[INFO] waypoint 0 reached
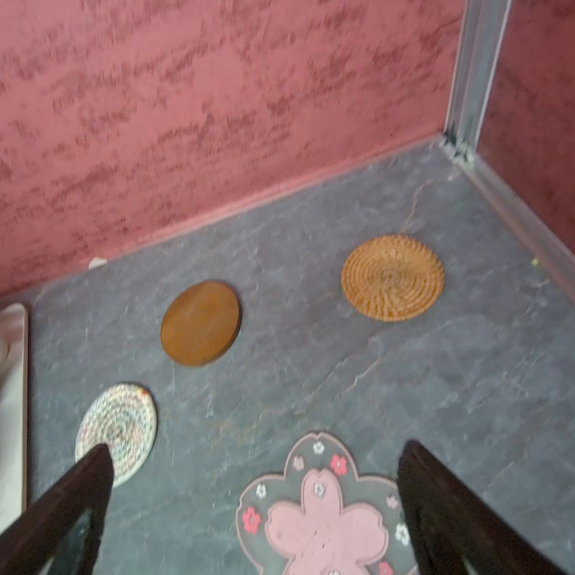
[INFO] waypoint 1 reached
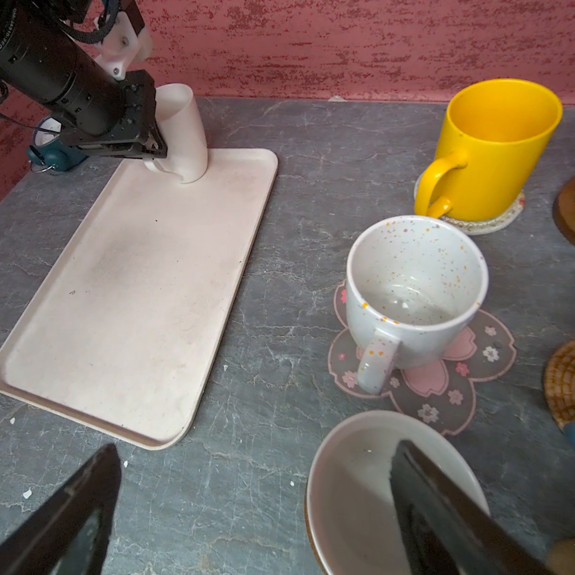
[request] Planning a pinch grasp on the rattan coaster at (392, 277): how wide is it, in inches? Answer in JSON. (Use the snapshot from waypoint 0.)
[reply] {"estimate_in": 4.2}
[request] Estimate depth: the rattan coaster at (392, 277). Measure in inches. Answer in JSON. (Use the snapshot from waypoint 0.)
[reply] {"estimate_in": 14.4}
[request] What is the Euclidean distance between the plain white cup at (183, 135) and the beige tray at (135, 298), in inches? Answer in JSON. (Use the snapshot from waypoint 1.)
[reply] {"estimate_in": 8.0}
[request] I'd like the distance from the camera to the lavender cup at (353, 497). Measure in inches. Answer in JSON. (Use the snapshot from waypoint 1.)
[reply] {"estimate_in": 7.5}
